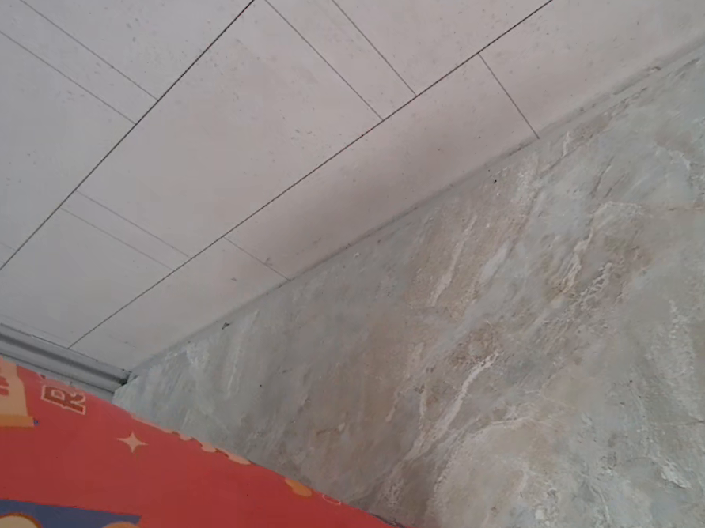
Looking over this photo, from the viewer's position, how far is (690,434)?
0.222 metres

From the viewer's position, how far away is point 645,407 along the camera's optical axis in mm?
245

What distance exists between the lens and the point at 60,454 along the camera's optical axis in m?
0.218

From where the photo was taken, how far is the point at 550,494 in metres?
0.263

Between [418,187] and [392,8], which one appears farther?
[418,187]

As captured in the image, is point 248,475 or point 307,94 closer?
point 248,475

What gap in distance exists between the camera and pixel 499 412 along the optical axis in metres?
0.315

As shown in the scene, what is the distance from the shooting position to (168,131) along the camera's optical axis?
0.508 meters

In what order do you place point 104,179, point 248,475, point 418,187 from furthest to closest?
point 104,179 > point 418,187 > point 248,475

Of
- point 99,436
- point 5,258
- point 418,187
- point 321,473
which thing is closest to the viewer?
point 99,436

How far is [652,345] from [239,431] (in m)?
0.401

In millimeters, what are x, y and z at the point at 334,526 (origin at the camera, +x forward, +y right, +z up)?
(278, -7, -129)

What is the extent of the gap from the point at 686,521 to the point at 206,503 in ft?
0.697

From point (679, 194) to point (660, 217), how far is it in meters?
0.017

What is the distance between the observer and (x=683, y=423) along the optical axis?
0.744 feet

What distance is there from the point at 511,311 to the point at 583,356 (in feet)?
0.218

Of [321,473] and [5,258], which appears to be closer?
[321,473]

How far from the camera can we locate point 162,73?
464 mm

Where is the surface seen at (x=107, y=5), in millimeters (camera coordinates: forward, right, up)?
(430, -161, 165)

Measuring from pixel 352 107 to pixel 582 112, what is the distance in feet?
0.604

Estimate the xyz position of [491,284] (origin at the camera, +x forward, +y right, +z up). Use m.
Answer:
(0.371, 0.102, -0.015)

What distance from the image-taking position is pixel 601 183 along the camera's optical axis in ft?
1.101

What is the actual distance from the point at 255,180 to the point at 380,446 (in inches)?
10.56
